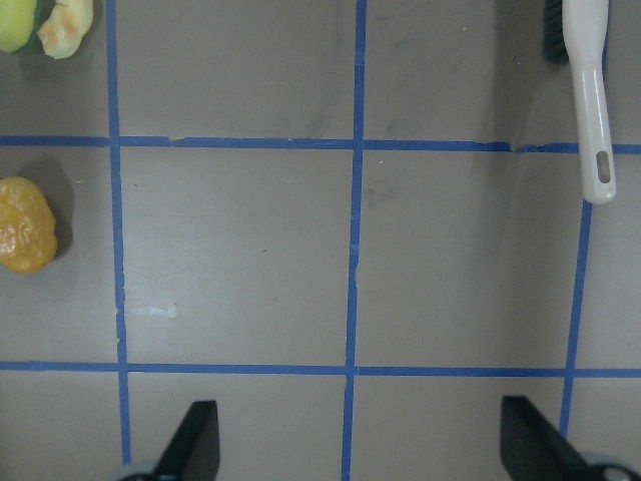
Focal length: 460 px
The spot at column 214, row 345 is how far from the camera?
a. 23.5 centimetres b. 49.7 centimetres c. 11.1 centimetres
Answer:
b. 49.7 centimetres
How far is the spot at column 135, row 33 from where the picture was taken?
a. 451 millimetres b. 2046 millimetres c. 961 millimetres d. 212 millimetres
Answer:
a. 451 millimetres
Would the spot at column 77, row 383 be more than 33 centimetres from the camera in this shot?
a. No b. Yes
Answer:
b. Yes
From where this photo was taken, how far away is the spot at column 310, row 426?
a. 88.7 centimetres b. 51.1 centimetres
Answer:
b. 51.1 centimetres
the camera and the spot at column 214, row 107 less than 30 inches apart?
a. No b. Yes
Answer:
b. Yes
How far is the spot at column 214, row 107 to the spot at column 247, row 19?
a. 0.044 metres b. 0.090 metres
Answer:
b. 0.090 metres
